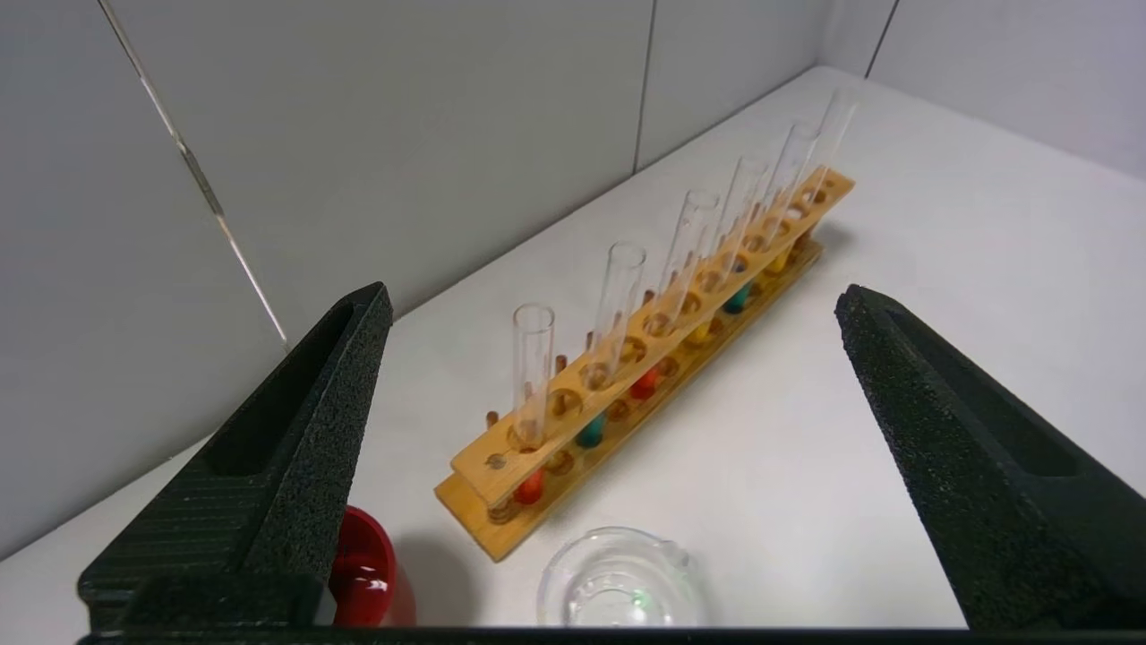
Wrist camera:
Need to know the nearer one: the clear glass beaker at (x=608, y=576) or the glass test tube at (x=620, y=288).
glass test tube
